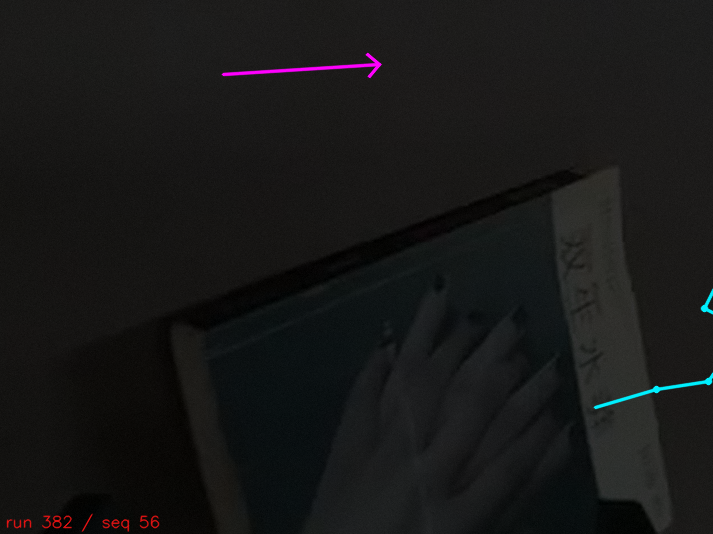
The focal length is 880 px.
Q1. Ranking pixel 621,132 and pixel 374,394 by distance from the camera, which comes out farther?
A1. I'd go with pixel 621,132.

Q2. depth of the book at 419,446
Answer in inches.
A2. Close to 11.1 in.

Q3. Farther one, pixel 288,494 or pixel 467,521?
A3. Pixel 467,521, I'd say.

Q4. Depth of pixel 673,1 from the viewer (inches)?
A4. Approximately 16.0 in.

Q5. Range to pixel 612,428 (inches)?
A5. Depth: 14.1 in.

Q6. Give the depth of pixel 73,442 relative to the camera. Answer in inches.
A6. Maybe 9.3 in.

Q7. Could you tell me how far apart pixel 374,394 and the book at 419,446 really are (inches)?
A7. Estimated: 1.1 in.

